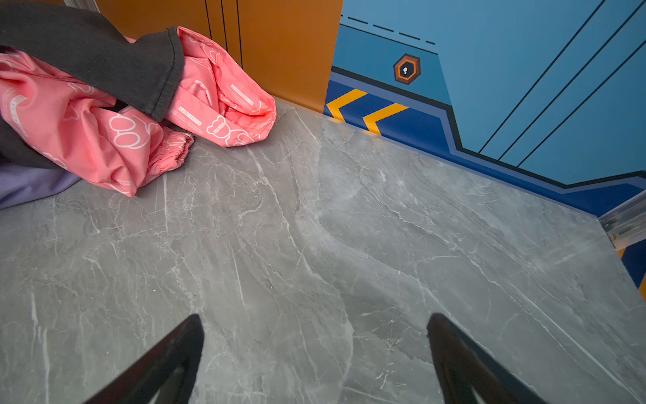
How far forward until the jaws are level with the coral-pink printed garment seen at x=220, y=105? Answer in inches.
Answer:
13.5
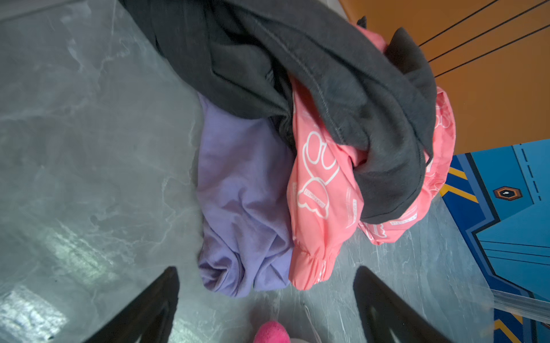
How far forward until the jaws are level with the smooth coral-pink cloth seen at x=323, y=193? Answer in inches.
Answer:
2.6
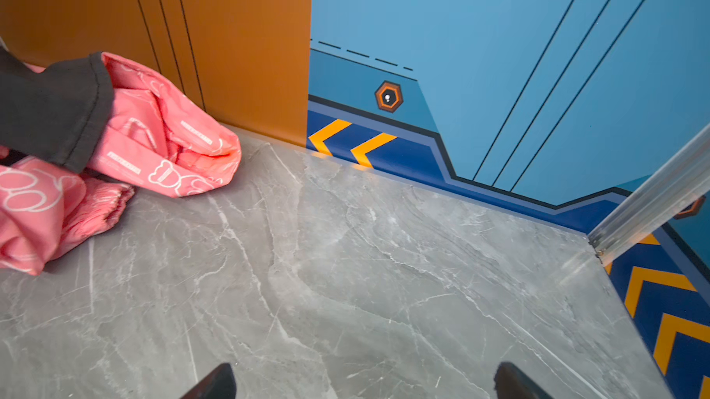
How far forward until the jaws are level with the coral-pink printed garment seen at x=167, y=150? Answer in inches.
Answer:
11.9
